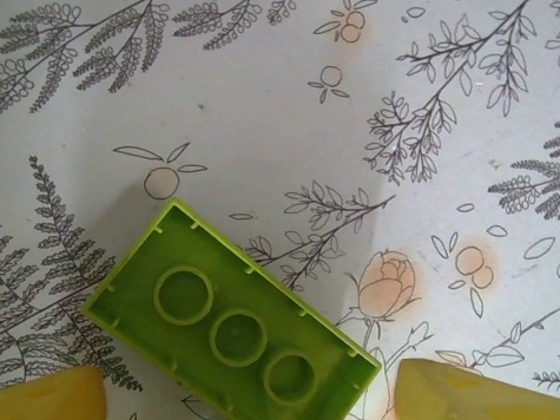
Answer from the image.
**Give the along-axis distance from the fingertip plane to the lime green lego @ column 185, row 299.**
1.7 cm

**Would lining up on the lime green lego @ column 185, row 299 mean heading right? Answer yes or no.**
No

